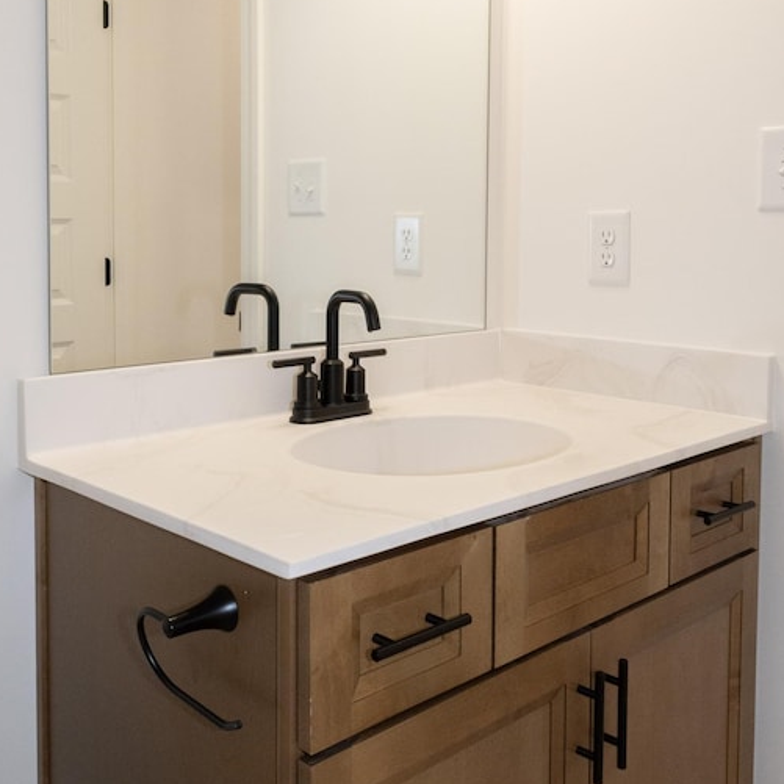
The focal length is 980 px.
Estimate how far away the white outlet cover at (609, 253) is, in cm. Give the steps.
Opposite edges: (609, 212), (609, 287)
Real span ≈ 12.8 cm
Span in pixels = 287 − 212 = 75 px
Depth = focal length × real span / span in pixels = 980 × 12.8 / 75 = 167.3 cm
